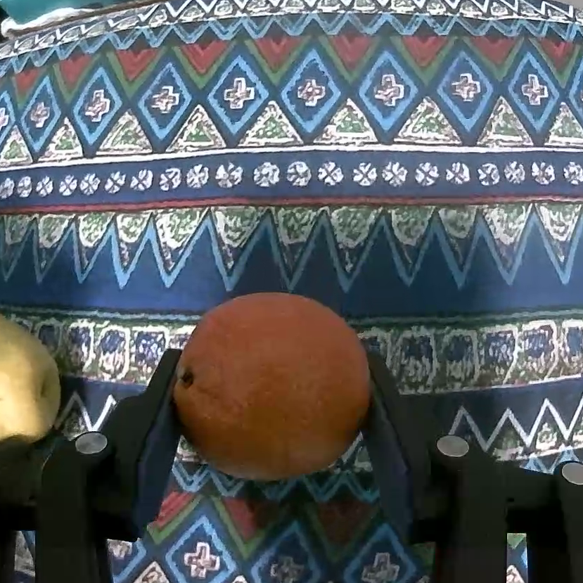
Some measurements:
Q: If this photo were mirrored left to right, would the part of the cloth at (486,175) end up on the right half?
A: No
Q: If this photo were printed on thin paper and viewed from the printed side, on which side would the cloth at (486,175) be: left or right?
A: Right
